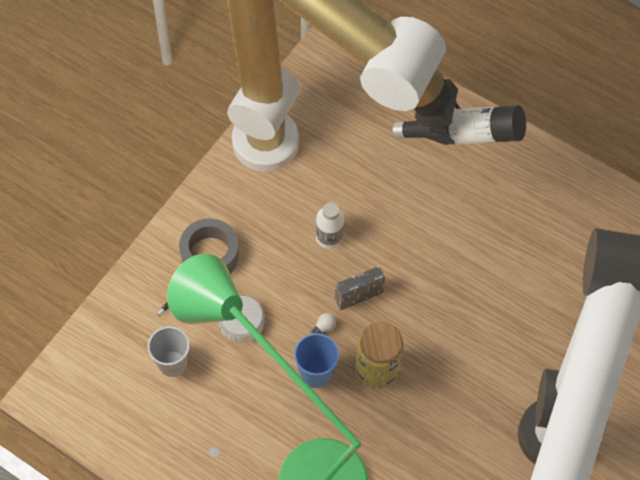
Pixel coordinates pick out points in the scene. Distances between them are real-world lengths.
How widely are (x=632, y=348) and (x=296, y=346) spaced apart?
630 mm

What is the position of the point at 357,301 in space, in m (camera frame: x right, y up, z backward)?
(0.070, -0.115, -2.361)

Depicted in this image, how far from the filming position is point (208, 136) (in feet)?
10.96

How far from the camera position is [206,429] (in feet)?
7.40

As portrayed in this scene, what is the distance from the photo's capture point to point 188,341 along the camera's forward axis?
88.02 inches

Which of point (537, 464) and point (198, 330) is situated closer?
point (537, 464)

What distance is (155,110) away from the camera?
337.4 cm

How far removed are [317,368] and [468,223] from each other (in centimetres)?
42.2

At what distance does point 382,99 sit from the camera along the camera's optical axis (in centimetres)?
201.5

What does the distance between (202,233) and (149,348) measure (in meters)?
0.28

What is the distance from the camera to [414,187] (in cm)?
248.9

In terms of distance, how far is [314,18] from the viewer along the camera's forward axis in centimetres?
198.4

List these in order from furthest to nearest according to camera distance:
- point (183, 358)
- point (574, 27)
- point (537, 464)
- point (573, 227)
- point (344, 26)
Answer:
1. point (574, 27)
2. point (573, 227)
3. point (183, 358)
4. point (344, 26)
5. point (537, 464)

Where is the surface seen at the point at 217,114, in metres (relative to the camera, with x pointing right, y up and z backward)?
(-0.273, 0.334, -3.372)

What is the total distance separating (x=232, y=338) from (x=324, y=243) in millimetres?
258

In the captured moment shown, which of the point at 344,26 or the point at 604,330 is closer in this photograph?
the point at 604,330

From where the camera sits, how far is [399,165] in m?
2.51
